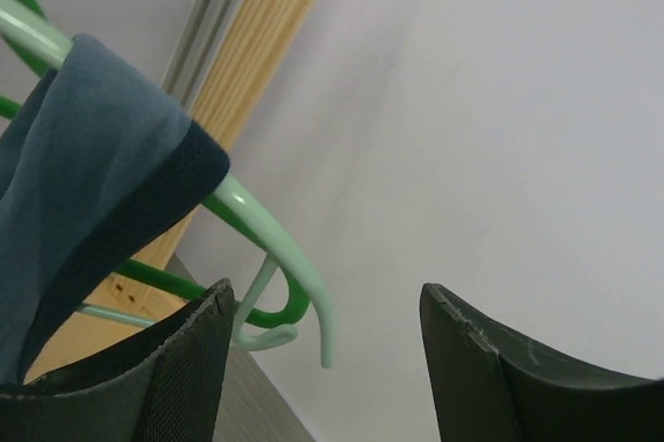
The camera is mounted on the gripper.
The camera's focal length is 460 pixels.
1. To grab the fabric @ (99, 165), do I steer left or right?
left
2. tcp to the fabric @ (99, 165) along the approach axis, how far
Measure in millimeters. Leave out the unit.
6
